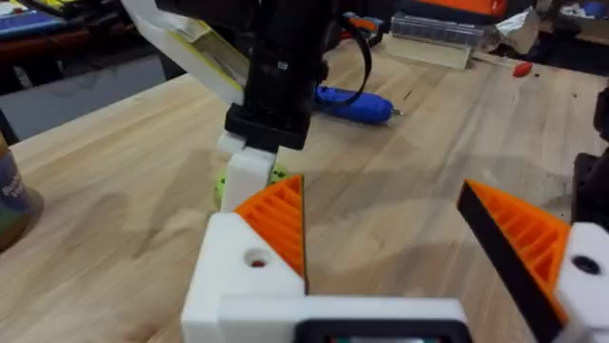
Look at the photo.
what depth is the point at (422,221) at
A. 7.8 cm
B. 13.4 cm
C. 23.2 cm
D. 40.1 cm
D. 40.1 cm

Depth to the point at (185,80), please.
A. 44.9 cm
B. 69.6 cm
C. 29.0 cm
B. 69.6 cm

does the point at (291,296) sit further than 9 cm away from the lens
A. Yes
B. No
A. Yes

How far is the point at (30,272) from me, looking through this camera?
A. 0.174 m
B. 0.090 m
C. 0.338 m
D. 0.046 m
C. 0.338 m

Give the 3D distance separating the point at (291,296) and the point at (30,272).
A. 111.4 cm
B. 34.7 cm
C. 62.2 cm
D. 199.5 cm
B. 34.7 cm

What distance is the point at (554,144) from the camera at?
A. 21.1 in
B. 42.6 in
A. 21.1 in

